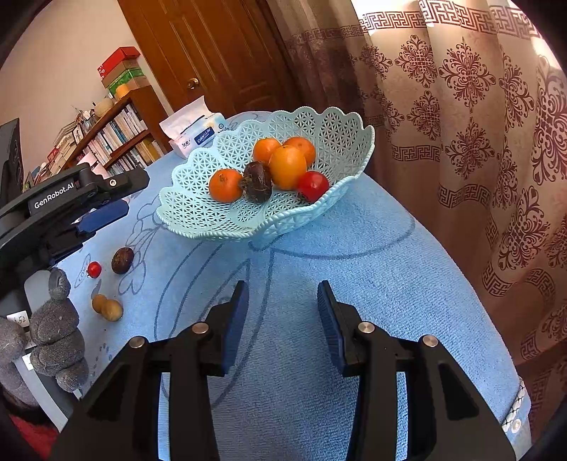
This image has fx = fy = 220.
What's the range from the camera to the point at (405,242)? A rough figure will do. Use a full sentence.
The camera is separated from the point at (405,242) by 13 centimetres.

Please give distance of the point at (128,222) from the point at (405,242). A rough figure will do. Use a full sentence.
The actual distance between the point at (128,222) and the point at (405,242) is close to 42 centimetres.

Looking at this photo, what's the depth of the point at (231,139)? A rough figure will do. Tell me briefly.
The depth of the point at (231,139) is 27 centimetres.

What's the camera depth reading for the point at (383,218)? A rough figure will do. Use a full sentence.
In camera coordinates, the point at (383,218) has a depth of 15 centimetres.

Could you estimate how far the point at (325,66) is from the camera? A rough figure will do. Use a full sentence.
The point at (325,66) has a depth from the camera of 65 centimetres.

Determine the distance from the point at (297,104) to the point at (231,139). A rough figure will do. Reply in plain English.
Straight-line distance, the point at (297,104) to the point at (231,139): 110 centimetres.

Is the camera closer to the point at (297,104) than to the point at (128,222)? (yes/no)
No

